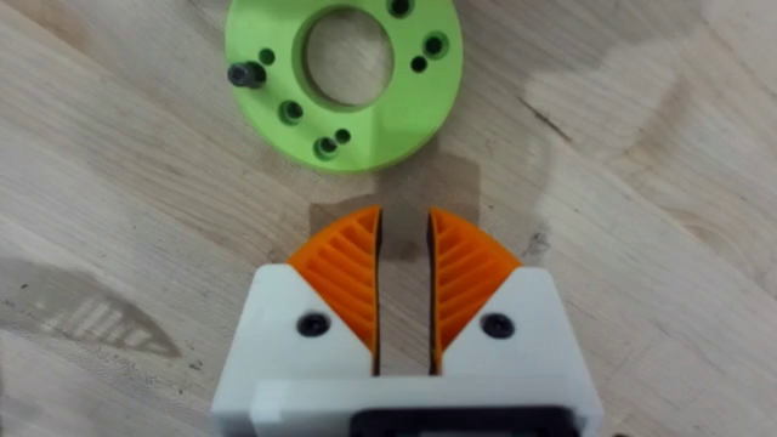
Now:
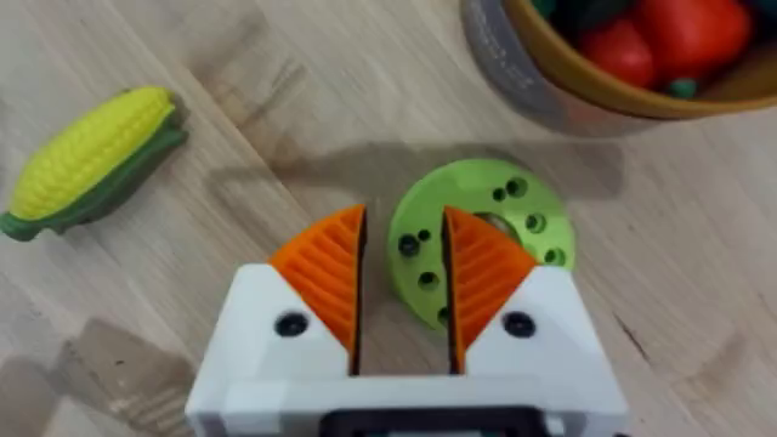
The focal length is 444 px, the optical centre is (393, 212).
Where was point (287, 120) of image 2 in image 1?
out of view
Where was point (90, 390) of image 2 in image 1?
[15, 317]
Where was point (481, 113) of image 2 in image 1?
out of view
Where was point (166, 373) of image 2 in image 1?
[76, 286]
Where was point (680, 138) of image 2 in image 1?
out of view
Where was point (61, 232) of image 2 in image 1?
out of view
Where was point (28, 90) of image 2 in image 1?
out of view
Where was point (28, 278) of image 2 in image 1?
out of view
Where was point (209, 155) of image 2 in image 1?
out of view
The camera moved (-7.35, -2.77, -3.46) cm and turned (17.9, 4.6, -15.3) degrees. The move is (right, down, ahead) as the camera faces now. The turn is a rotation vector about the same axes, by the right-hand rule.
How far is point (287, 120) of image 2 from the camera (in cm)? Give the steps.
Match in image 1: out of view, so can't triangulate
Depth by eye ≈ 22.2 cm
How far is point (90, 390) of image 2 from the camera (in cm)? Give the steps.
Match in image 1: (15, 317)
Lens distortion: small
Corrected for the turn = (15, 317) rotated by (-17.9, -4.6, 15.3) degrees = (-132, 359)
Shift in x = -132 − 90 = -222 px
Pixels from centre = -132 − 393 = -525 px
Depth = (focal length × move right − pixels from centre × move ahead) ÷ shift = (444 × (-7.35) − (-525) × (-3.46)) ÷ (-222) = (-3263.4 − 1816.5) ÷ (-222) = -5079.9 ÷ (-222) = 22.9 cm
